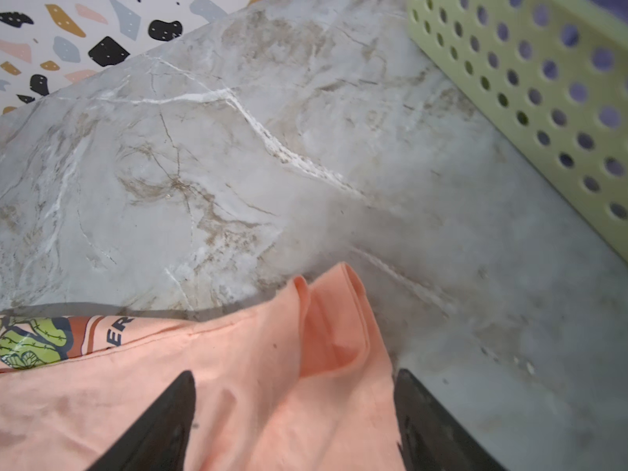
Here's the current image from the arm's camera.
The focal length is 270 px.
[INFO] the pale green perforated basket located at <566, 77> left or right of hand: right
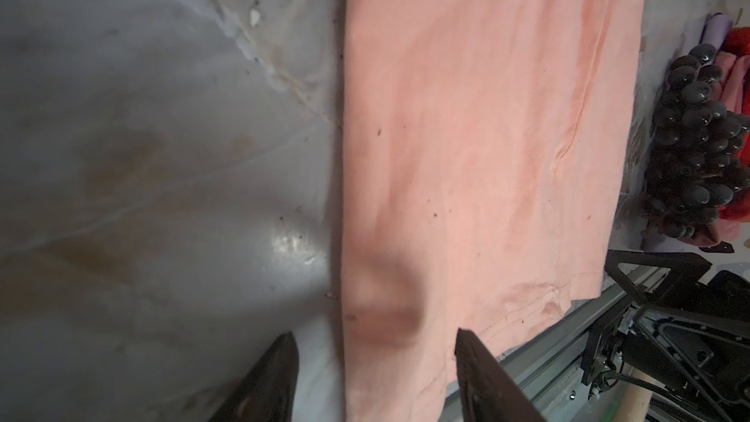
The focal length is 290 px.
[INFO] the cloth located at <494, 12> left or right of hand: right
